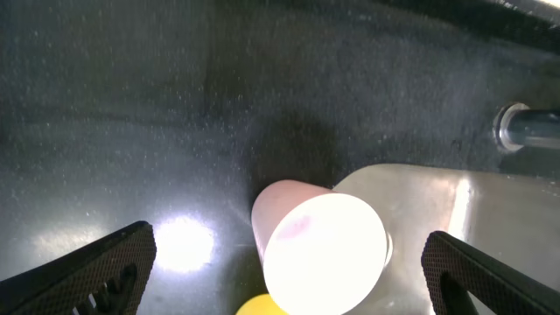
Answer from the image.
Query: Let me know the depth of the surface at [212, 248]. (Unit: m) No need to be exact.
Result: 0.23 m from the camera.
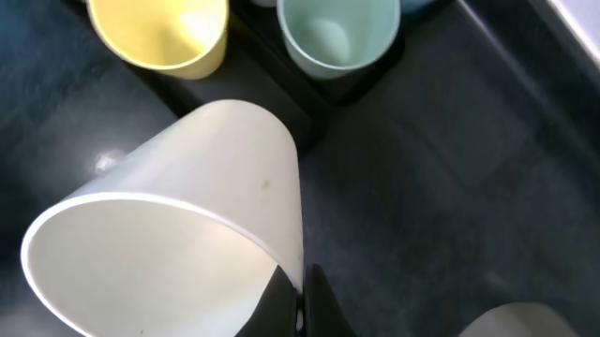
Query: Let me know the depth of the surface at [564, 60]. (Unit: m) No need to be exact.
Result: 0.28 m from the camera.
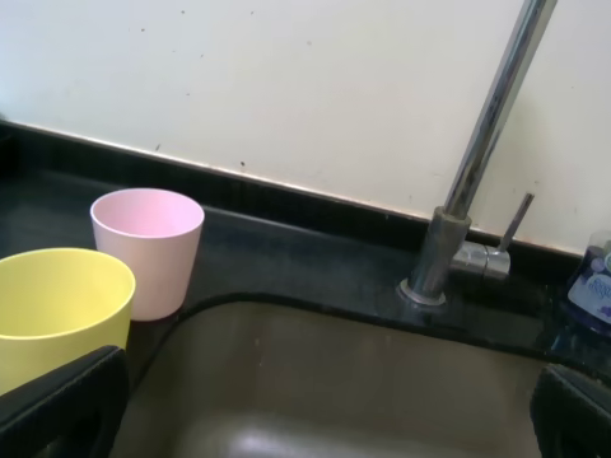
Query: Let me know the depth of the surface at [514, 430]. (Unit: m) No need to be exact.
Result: 0.31 m from the camera.
